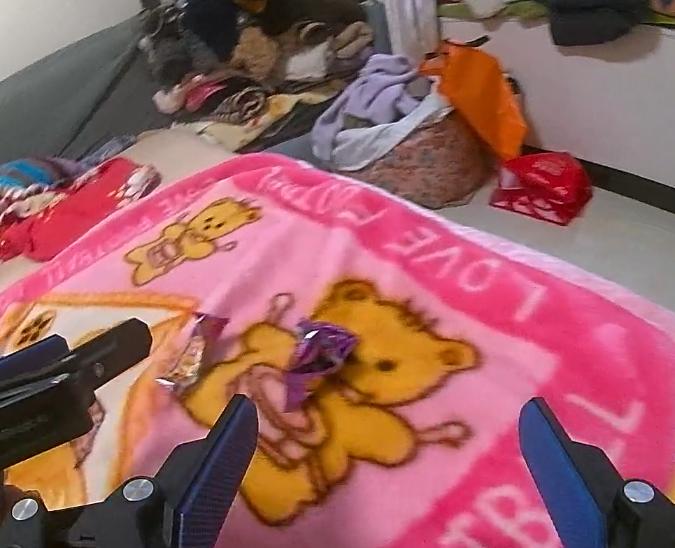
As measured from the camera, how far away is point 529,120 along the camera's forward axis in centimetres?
149.5

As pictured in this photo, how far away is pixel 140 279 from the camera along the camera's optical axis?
20.51 inches

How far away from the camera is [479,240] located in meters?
0.398

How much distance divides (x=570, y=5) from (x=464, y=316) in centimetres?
132.7

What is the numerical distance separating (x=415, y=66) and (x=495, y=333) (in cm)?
140.3

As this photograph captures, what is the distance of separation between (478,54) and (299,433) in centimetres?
139.5

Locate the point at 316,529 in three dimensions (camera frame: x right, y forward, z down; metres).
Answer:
(-0.015, 0.209, 0.142)

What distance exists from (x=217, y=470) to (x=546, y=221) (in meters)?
1.411

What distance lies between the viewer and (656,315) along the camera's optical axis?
0.268 meters

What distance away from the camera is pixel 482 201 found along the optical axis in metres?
1.480

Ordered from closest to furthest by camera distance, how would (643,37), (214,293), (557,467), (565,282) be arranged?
(557,467) → (565,282) → (214,293) → (643,37)

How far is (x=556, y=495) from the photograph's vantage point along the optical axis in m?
0.082

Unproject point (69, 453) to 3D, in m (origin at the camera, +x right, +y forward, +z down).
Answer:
(-0.236, 0.292, 0.148)

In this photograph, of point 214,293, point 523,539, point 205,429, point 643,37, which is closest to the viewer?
point 523,539

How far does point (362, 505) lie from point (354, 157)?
1.330 metres

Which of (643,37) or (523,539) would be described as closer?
(523,539)

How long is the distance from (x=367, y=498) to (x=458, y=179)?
4.510ft

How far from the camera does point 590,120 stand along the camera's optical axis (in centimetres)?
126.5

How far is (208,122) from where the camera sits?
5.127 ft

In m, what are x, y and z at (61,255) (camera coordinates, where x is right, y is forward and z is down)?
(-0.516, 0.677, -0.040)

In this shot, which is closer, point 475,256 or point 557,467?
point 557,467

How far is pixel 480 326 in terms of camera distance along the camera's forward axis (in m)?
0.314

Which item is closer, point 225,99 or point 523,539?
point 523,539
